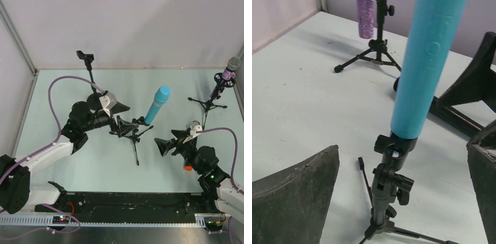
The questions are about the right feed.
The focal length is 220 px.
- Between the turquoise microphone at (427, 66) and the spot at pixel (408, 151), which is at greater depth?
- the spot at pixel (408, 151)
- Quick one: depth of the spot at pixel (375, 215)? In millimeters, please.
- about 266 mm
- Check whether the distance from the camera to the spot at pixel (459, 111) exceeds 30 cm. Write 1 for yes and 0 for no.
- 1
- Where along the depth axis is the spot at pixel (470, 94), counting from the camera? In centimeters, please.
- about 30.4 cm
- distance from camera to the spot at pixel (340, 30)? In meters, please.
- about 0.697 m
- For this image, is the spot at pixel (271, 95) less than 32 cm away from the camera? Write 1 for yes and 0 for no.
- 0
